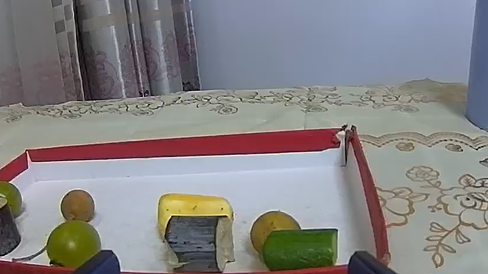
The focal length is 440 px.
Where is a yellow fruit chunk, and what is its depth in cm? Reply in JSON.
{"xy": [174, 204], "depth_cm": 28.3}
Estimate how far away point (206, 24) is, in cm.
137.1
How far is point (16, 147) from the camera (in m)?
0.528
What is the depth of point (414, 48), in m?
1.027
